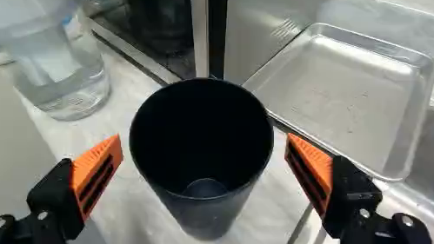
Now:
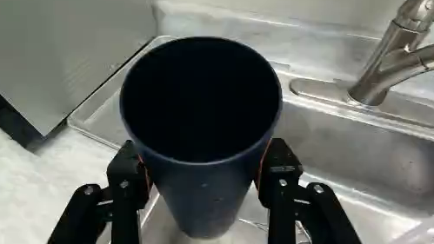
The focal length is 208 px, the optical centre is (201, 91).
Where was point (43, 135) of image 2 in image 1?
hidden
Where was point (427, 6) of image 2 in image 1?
out of view
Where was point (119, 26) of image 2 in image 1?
[301, 3]
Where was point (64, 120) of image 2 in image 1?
hidden
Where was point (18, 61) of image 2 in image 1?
[247, 17]
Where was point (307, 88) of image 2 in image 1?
out of view
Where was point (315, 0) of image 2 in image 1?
out of view
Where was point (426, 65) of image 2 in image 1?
out of view
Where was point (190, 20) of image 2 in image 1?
[364, 10]
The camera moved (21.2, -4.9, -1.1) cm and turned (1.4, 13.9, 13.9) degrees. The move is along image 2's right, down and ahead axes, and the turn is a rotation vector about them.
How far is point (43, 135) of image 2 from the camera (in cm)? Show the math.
In image 1: hidden, so can't triangulate
Estimated depth ≈ 33.2 cm
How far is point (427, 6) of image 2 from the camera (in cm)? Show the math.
In image 1: out of view, so can't triangulate
Estimated depth ≈ 26.1 cm
